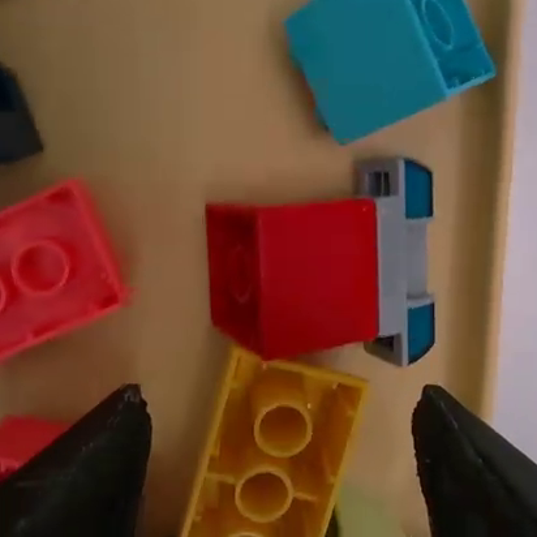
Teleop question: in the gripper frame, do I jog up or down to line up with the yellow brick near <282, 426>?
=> down
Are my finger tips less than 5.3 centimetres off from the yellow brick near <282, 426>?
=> yes
